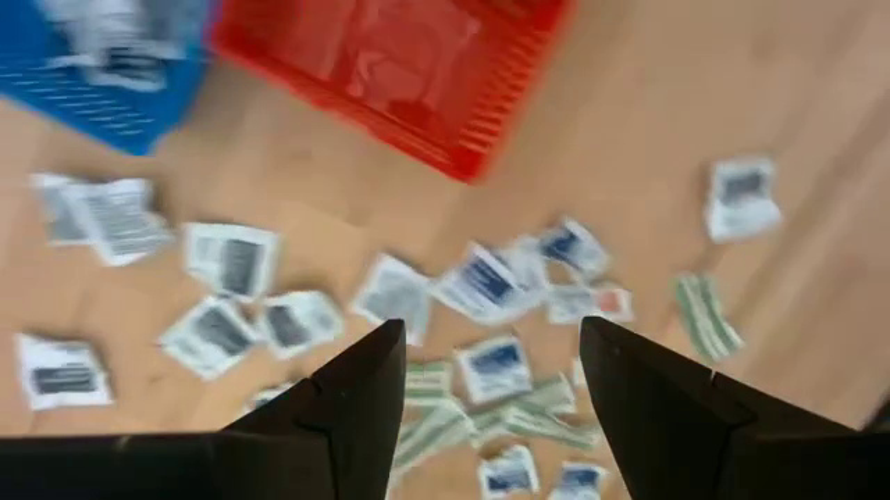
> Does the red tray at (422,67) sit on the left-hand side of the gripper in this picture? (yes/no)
yes
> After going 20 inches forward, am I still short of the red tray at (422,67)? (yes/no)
no
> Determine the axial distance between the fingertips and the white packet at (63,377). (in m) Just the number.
0.155
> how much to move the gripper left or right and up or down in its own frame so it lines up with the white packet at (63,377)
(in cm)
left 26.8 / down 12.3
